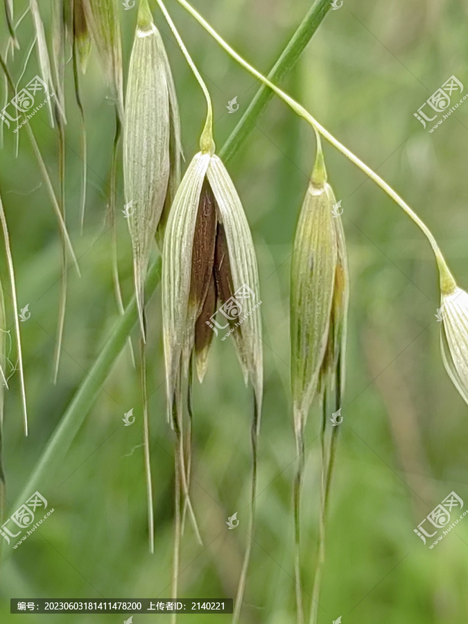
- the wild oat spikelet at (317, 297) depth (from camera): 6.4cm
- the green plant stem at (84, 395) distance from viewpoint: 7.4cm
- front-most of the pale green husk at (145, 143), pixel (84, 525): The pale green husk at (145, 143)
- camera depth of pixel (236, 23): 7.6cm
